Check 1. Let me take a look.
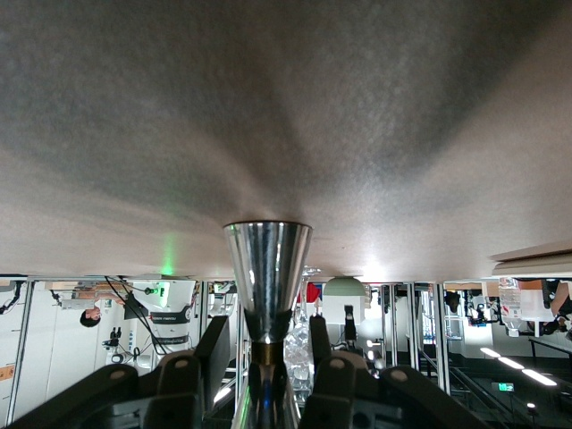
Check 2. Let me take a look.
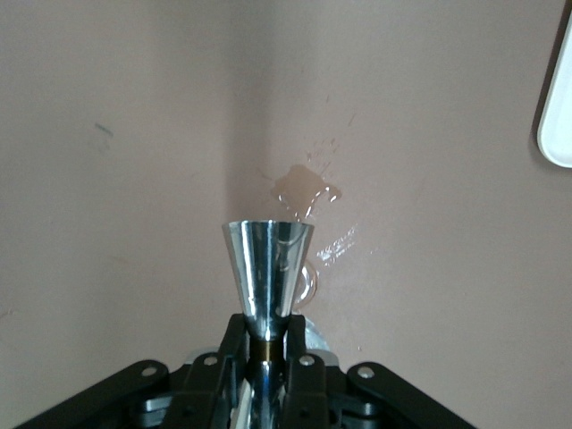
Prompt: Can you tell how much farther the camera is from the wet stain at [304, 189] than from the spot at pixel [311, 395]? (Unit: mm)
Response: 259 mm.

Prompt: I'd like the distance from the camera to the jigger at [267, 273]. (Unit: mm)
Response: 145 mm.

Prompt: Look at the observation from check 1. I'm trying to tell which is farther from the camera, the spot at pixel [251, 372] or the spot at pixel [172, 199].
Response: The spot at pixel [251, 372].

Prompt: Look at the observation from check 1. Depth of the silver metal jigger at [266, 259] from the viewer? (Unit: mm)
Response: 142 mm.

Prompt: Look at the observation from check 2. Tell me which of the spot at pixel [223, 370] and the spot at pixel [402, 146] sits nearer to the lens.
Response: The spot at pixel [223, 370].

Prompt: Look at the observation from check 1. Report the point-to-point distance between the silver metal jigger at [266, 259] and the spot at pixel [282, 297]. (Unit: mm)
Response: 17 mm.

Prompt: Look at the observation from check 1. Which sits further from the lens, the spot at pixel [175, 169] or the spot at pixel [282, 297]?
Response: The spot at pixel [282, 297].

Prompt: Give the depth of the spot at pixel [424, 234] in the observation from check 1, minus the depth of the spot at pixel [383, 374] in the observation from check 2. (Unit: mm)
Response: 62 mm.

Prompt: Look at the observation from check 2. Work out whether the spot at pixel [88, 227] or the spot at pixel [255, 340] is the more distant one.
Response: The spot at pixel [88, 227].

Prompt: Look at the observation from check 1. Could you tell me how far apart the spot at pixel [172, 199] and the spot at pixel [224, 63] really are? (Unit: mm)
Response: 74 mm.

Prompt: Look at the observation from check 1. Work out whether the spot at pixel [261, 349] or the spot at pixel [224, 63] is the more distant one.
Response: The spot at pixel [261, 349].

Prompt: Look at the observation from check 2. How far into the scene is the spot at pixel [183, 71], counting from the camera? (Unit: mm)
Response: 325 mm.

